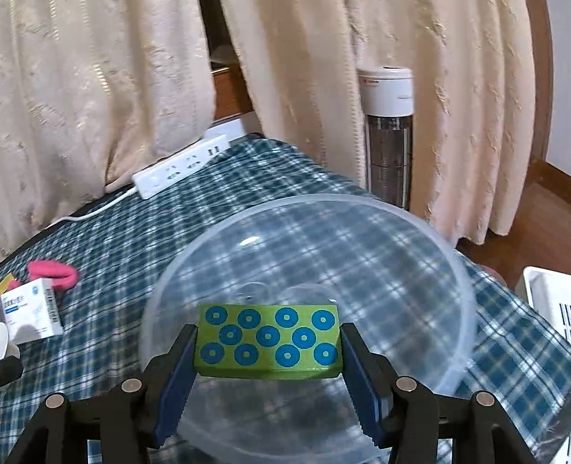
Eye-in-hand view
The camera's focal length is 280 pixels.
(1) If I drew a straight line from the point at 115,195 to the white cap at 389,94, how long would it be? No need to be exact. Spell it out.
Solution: Fifty-six centimetres.
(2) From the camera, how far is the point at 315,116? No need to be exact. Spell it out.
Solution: Fifty-two centimetres.
